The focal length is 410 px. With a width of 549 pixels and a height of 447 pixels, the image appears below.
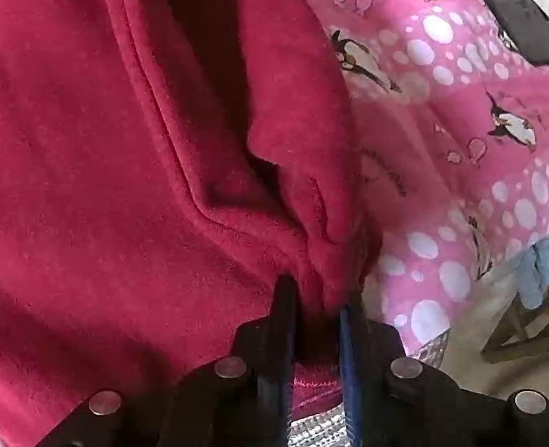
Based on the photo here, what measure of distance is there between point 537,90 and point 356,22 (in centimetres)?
17.3

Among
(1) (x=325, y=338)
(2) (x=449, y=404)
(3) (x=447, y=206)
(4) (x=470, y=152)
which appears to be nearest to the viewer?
(2) (x=449, y=404)

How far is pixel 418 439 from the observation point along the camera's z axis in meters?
0.06

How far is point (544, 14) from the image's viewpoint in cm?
50.2

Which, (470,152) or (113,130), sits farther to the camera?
(470,152)

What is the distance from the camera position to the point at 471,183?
0.24 metres

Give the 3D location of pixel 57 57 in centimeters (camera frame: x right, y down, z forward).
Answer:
(-7.2, -5.2, 11.1)

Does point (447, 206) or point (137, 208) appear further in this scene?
point (447, 206)

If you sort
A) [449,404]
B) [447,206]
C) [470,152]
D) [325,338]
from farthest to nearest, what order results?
[470,152] > [447,206] > [325,338] > [449,404]

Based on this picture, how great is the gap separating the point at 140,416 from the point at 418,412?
5.4 centimetres

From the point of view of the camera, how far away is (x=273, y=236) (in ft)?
0.39

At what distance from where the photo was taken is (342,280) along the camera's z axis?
11.3 cm

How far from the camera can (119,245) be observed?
121mm

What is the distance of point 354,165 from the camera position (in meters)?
0.12

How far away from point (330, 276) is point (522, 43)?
1.098 ft

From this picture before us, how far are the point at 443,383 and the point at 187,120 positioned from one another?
0.10m

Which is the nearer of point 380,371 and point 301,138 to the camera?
point 380,371

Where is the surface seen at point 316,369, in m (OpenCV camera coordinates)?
(0.012, 0.043, 0.114)

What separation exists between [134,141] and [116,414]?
0.269 ft

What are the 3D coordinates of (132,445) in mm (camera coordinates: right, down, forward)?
(-28, 43, 67)

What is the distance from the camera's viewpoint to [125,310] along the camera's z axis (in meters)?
0.12

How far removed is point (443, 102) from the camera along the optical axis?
0.25m

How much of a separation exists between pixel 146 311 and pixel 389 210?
0.13m
